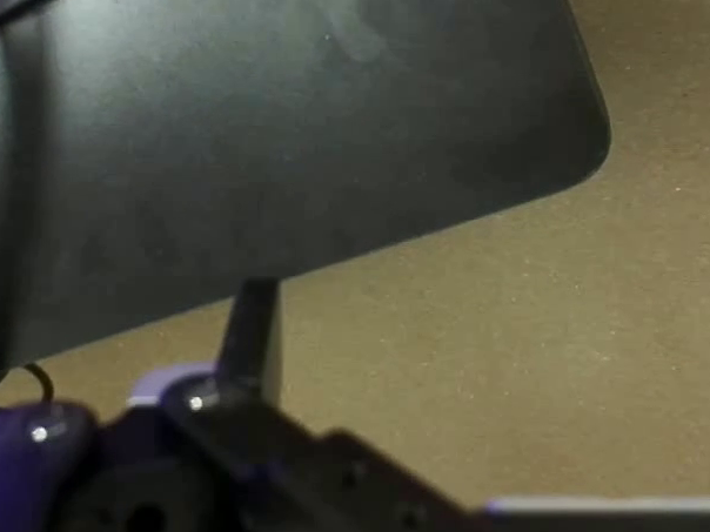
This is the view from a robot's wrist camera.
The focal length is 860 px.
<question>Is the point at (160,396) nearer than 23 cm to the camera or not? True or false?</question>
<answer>True</answer>
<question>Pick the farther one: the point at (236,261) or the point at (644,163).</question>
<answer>The point at (644,163)</answer>
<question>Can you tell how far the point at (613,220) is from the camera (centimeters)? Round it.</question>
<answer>99 cm</answer>
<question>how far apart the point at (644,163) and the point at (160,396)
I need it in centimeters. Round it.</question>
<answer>92 cm</answer>
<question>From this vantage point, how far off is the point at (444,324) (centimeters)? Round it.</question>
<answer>109 cm</answer>
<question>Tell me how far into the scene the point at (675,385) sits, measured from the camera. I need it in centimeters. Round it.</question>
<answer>105 cm</answer>
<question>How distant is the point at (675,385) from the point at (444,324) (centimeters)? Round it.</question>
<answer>28 cm</answer>
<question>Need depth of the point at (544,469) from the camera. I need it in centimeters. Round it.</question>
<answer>114 cm</answer>
